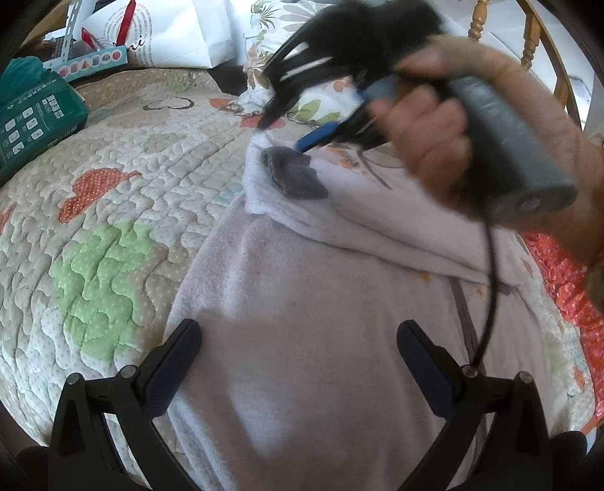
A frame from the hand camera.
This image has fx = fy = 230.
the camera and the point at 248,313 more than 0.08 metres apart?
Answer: Yes
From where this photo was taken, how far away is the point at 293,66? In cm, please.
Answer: ~12.3 centimetres
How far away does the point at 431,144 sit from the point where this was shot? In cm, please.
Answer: ~7.3 centimetres
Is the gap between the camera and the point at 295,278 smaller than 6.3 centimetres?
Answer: No
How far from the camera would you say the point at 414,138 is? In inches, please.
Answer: ~3.1 inches
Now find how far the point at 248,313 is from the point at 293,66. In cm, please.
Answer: ~16.5 centimetres
